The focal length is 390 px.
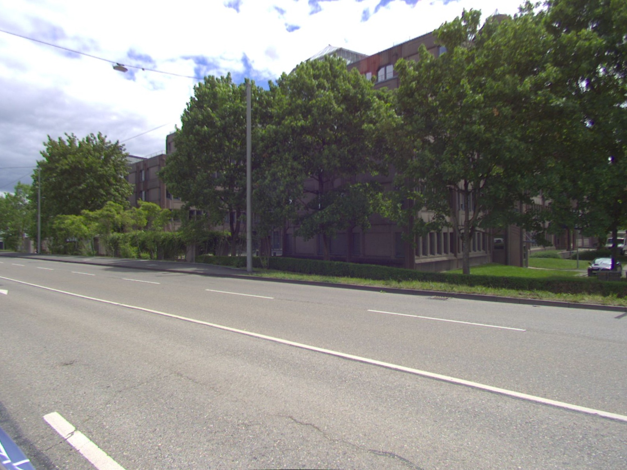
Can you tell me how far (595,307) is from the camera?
29.0ft

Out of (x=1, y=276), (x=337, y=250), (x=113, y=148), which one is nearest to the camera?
(x=1, y=276)

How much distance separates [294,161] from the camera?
20036mm

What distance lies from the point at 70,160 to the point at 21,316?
140 ft

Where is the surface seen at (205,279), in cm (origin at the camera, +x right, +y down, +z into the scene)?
(-462, 185, 1665)

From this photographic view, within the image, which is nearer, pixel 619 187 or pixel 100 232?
pixel 619 187

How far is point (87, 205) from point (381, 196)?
1601 inches

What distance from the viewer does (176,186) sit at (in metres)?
23.9

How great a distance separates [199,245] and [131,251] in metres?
7.26

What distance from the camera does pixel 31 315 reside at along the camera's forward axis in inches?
306

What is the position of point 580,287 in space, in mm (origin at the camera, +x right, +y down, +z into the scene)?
(9584, 1847, 14434)

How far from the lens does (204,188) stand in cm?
2357

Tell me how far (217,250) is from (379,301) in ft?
74.6

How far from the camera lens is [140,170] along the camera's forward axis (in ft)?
188

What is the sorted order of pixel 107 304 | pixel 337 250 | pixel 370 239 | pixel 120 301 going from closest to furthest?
pixel 107 304, pixel 120 301, pixel 370 239, pixel 337 250

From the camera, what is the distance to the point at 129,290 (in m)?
12.5

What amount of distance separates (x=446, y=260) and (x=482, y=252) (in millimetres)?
8362

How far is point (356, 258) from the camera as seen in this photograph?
100 feet

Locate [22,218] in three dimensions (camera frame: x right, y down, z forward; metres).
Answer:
(-44.80, -2.49, 58.53)

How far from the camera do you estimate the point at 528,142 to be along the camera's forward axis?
15.9 m

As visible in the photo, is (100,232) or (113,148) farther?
(113,148)

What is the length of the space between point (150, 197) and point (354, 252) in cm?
3651

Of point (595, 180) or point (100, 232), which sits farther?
point (100, 232)
